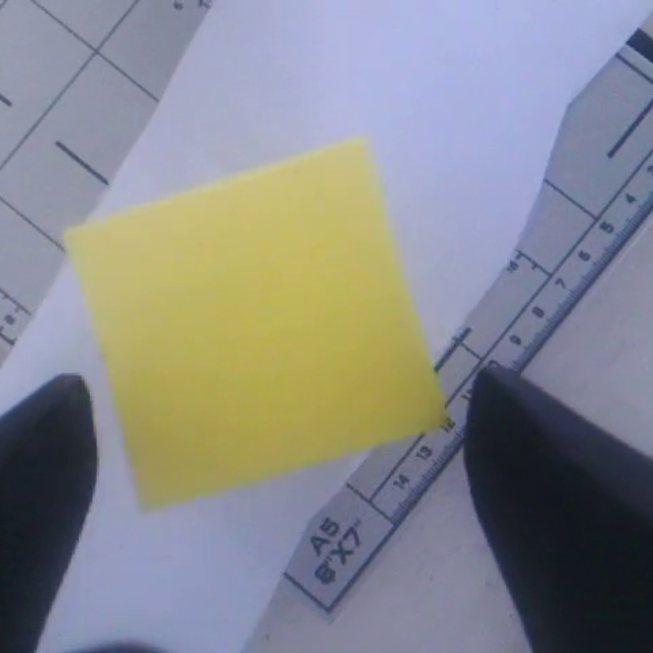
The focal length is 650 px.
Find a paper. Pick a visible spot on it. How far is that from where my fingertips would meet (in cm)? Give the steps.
Where the fingertips would meet: at (270, 450), depth ≈ 12.1 cm
Paper: at (256, 320), depth ≈ 12.5 cm
Forward = object depth − fingertip depth = 12.5 − 12.1 = 0.4 cm
Right of the fingertips ≈ -0.3 cm
Down from the fingertips ≈ -2.4 cm
Distance = √(forward² + right² + down²) = √(0.4² + (-0.3)² + (-2.4)²) = 2.5 cm
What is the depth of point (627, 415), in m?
0.218
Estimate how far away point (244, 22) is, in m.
0.193
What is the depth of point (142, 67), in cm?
19.3
